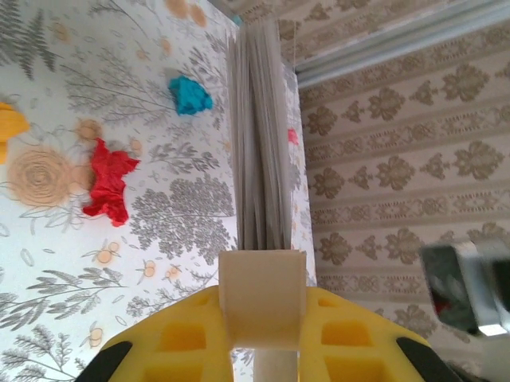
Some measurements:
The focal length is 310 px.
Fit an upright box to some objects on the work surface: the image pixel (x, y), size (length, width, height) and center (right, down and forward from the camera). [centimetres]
red crumpled paper: [107, 192], [6.1, 3.8, 2.3], [-12.3, -0.4, 25.4] cm

